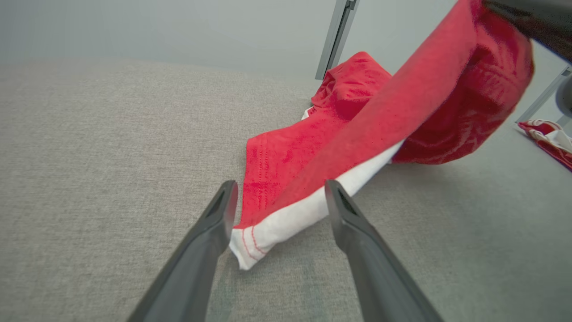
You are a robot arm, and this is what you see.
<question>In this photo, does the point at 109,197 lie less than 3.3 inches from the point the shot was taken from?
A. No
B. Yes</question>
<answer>A</answer>
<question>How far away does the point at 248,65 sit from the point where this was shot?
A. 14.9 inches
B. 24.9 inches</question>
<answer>B</answer>
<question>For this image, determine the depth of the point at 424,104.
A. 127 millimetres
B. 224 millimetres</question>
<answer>A</answer>
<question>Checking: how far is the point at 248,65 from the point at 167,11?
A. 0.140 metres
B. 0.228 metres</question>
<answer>B</answer>
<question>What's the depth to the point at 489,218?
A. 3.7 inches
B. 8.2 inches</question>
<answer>B</answer>
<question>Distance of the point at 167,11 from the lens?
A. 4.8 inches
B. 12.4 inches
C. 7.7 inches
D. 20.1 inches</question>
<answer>D</answer>
